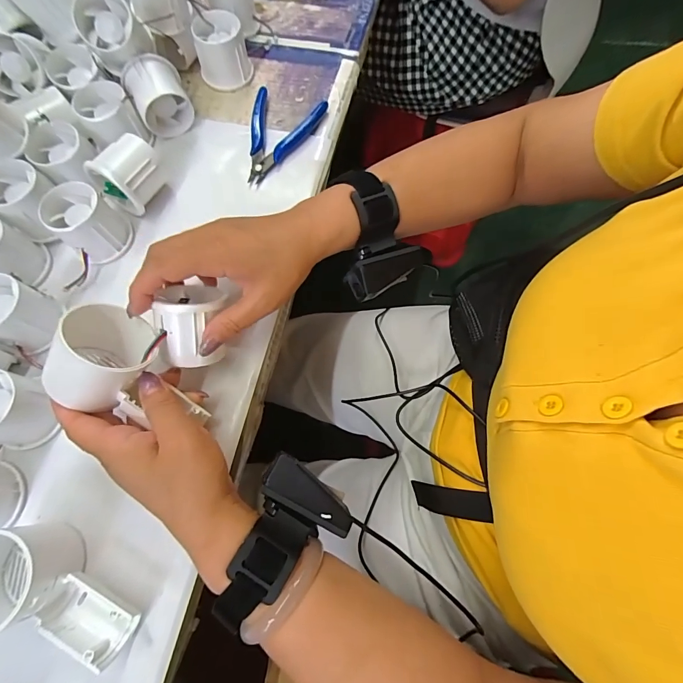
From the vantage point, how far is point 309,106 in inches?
16.40

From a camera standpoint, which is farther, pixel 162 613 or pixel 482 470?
pixel 482 470

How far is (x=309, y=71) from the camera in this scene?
17.25 inches

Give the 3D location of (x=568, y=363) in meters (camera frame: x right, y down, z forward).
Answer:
(0.126, 0.012, 0.211)

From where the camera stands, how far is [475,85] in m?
0.67

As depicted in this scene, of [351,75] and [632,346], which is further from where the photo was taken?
[351,75]

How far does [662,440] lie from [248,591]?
23.1cm

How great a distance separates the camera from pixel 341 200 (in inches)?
11.46

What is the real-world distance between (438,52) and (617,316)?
64.8 cm

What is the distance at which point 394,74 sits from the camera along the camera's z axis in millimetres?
671

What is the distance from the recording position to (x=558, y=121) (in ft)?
0.90

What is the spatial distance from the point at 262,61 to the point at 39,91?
0.762 ft

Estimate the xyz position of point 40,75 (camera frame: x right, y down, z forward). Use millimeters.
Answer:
(-292, -259, 367)

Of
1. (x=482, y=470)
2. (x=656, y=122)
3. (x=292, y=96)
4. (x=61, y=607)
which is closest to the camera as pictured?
(x=656, y=122)

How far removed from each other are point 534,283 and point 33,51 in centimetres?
50.1

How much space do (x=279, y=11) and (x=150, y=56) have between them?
0.20 metres

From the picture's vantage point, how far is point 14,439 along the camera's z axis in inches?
11.36

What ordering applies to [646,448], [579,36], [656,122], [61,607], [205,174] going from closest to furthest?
[646,448], [656,122], [61,607], [205,174], [579,36]

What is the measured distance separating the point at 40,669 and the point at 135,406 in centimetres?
19.2

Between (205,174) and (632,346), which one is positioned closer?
(632,346)

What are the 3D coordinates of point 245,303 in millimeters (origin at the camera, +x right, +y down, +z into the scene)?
(-69, -28, 273)

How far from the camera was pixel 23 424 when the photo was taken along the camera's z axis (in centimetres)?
28.6

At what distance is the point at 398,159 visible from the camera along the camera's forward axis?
12.56 inches
